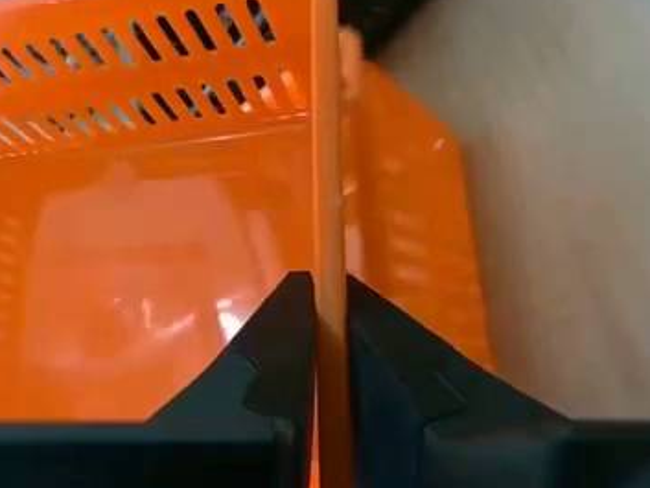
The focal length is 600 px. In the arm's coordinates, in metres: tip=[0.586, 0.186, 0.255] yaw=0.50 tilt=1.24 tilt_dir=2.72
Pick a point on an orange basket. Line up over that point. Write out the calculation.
Orange basket: pixel (26, 197)
Spot straight below the gripper: (638, 358)
Error right in the image ~ -0.116 m
Error up in the image ~ 0.063 m
Image right, in the arm's axes = (cos(yaw), sin(yaw)) = (cos(0.50), sin(0.50)) = (0.878, 0.479)
Image up, in the arm's axes = (-sin(yaw), cos(yaw)) = (-0.479, 0.878)
Move = error right * image right + error up * image up = -0.116 * (0.878, 0.479) + 0.063 * (-0.479, 0.878) = (-0.132, 0.000) m
Goal = tip + move = (0.586, 0.186) + (-0.132, 0.000) = (0.454, 0.186) m
Length of the move = sqrt((-0.132)**2 + 0.000**2) = 0.132 m
Lined up to begin with (within 0.02 m)? 0.132 >= 0.02, so no
